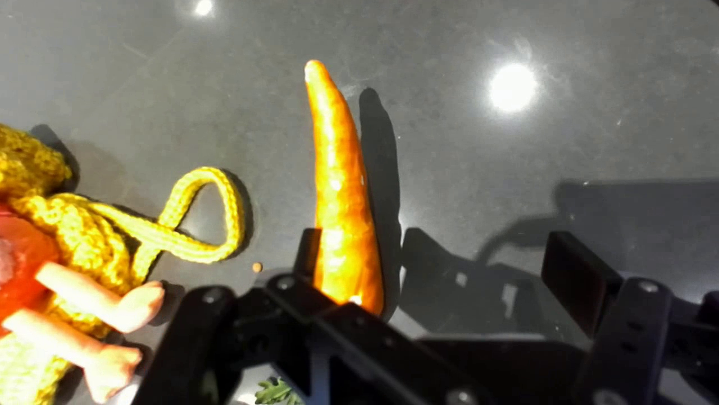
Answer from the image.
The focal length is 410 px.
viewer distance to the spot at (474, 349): 9.3 cm
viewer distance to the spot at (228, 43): 29.2 cm
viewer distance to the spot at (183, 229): 28.1 cm
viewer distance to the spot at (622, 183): 21.4 cm
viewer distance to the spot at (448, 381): 7.2 cm
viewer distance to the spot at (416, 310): 23.8 cm
